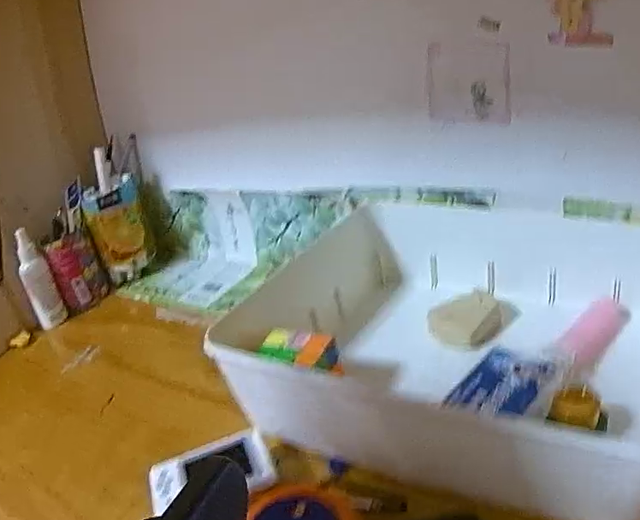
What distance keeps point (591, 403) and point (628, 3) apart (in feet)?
0.945

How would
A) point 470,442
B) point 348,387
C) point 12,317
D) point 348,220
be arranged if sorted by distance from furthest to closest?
point 12,317 > point 348,220 > point 348,387 > point 470,442

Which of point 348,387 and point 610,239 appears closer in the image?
point 348,387

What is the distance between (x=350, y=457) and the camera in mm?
330

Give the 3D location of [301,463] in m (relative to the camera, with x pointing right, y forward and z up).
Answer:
(-0.018, 0.352, -0.141)

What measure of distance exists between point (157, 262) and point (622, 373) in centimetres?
62.3

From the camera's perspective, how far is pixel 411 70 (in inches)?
17.15

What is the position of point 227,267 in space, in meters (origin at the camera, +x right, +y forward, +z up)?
(-0.121, 0.676, -0.008)

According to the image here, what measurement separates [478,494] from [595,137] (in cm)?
28.4

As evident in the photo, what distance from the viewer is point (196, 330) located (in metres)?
0.554

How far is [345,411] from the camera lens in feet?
0.983

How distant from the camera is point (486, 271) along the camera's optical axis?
0.475 metres

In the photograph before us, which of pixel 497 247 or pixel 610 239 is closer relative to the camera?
pixel 610 239

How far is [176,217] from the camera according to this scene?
0.718 meters

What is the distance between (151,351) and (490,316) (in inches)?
13.70

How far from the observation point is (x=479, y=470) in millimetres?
263

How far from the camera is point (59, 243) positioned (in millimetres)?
636

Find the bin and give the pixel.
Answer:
[453,441]
